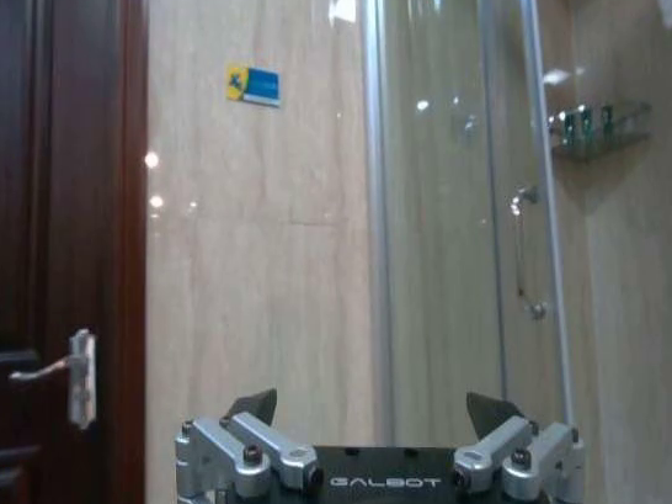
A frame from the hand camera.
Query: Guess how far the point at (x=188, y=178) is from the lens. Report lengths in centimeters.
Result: Roughly 87.7 cm.
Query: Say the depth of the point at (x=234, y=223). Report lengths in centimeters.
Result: Roughly 90.1 cm.
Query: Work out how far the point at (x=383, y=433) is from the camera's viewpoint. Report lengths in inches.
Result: Roughly 37.6 in.
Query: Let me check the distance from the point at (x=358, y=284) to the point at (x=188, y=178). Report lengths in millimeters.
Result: Roughly 428 mm.
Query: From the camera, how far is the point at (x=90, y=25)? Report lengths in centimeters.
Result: Roughly 91.5 cm.
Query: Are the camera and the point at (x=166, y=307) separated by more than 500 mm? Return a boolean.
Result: True
